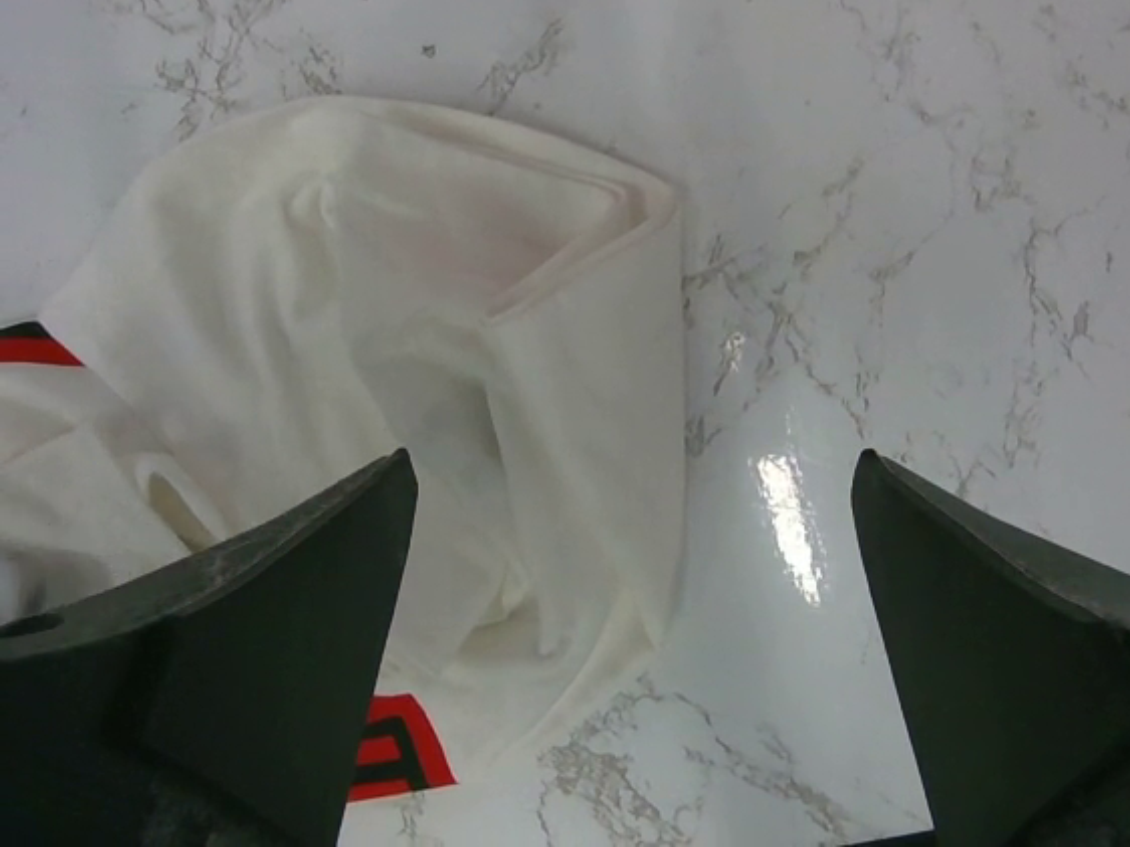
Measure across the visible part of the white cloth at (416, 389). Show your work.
Physical span: about 22.8 cm
Endpoints: (121, 205), (681, 554)
Apparent span = sqrt((681 - 121)^2 + (554 - 205)^2) = 660 px
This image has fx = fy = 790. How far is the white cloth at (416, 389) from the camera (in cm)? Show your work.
Distance = focal length * physical span / apparent span = 790 * 22.8 / 660 = 27.3 cm
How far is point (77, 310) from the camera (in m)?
0.272
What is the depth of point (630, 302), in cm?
26.7
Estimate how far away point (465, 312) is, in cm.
27.0
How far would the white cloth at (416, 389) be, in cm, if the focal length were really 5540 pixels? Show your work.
Distance = focal length * physical span / apparent span = 5540 * 22.8 / 660 = 191.4 cm
